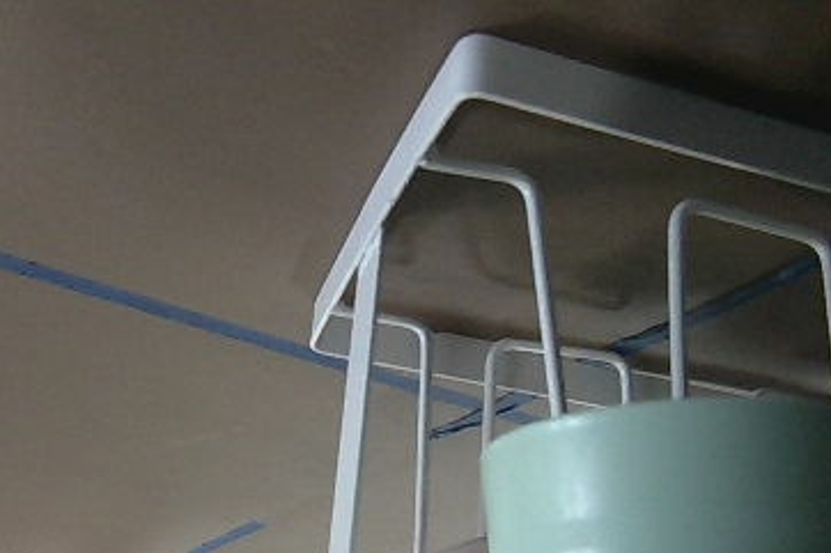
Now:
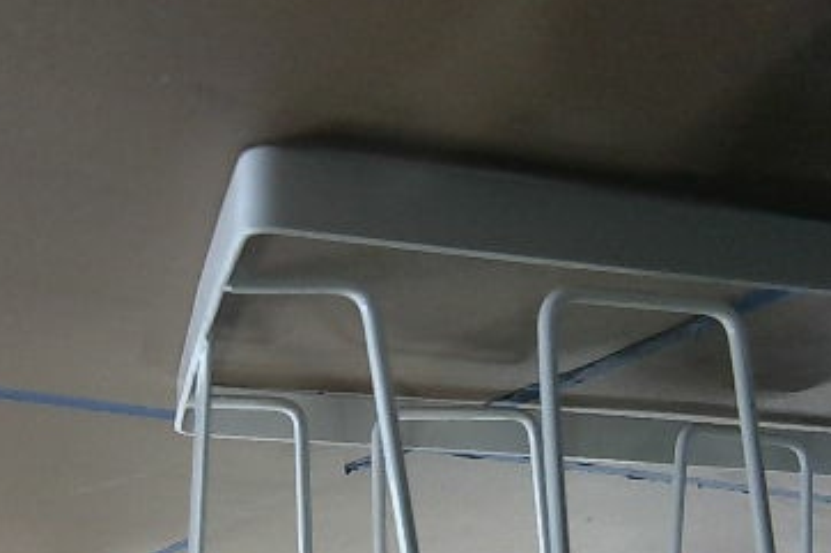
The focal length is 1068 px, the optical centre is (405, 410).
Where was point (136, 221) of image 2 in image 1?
[346, 108]
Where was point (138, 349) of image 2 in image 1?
[294, 261]
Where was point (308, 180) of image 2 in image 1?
[514, 60]
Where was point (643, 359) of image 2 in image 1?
[731, 311]
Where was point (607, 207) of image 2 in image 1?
[742, 119]
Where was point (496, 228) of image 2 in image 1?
[656, 120]
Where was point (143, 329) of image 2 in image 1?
[307, 235]
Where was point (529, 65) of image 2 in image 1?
out of view
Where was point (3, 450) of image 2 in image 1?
[125, 381]
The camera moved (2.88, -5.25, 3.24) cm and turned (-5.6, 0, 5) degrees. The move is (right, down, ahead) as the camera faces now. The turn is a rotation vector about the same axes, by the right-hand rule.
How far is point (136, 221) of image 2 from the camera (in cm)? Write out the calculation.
Same point in image 1: (346, 108)
Lens distortion: small
Corrected for the turn = (346, 108) rotated by (5.6, 0, -5) degrees = (312, -2)
Parallax in y = -2 − 221 = -223 px
Pixels from centre = -2 − 410 = -412 px
Depth = (focal length × move down − pixels from centre × move ahead) / parallax = (1068 × (-5.25) − (-412) × 3.24) / (-223) = (-5607 − (-1334.88)) / (-223) = -4272.12 / (-223) = 19.2 cm
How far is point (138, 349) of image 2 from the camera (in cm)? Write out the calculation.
Same point in image 1: (294, 261)
Lens distortion: small
Corrected for the turn = (294, 261) rotated by (5.6, 0, -5) degrees = (275, 163)
Parallax in y = 163 − 349 = -186 px
Pixels from centre = 163 − 410 = -247 px
Depth = (focal length × move down − pixels from centre × move ahead) / parallax = (1068 × (-5.25) − (-247) × 3.24) / (-186) = (-5607 − (-800.28)) / (-186) = -4806.72 / (-186) = 25.8 cm
